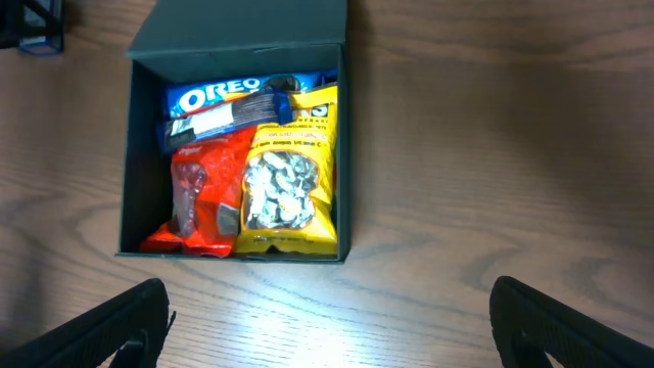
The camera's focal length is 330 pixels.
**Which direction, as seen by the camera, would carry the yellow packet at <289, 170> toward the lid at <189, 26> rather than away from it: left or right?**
left

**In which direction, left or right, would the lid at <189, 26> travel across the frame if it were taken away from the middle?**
left

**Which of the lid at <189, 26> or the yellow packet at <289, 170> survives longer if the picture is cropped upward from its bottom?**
the lid

